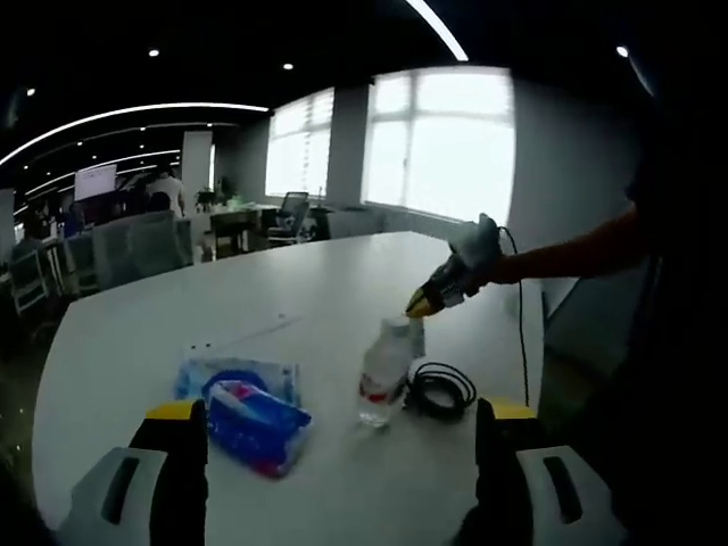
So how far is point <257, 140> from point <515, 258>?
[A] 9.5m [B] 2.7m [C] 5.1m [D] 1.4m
C
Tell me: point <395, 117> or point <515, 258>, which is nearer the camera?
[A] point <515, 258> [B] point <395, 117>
A
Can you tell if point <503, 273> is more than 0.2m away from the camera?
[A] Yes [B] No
A
